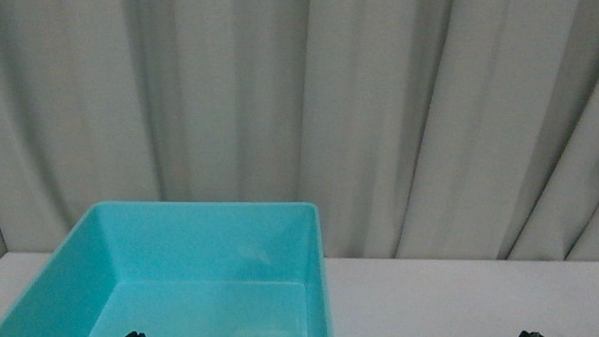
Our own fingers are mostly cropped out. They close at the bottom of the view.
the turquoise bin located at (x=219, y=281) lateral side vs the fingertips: left
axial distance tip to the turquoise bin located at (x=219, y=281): 36.0 centimetres
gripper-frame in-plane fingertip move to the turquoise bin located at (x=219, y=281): left: 8.3 centimetres, down: 23.9 centimetres
